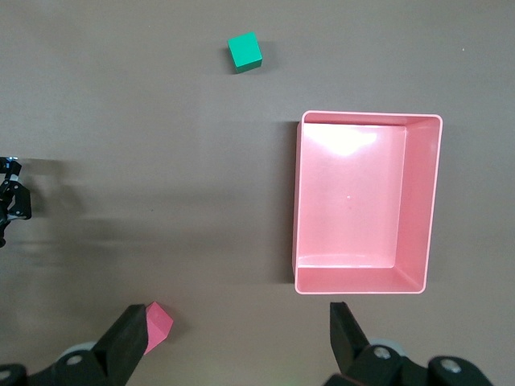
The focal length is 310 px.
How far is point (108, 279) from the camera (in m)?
0.643
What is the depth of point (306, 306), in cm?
66.6
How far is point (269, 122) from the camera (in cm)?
60.7
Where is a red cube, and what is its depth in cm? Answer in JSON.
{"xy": [158, 324], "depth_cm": 61.1}
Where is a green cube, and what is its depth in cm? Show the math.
Location: (245, 51)
Edges: (231, 57), (259, 48)
Size in pixels = √((259 − 231)² + (57 − 48)²) = 29 px
Real size ≈ 5.2 cm
Depth = focal length × real size ÷ size in pixels = 310 × 5.2 ÷ 29 = 55.6 cm
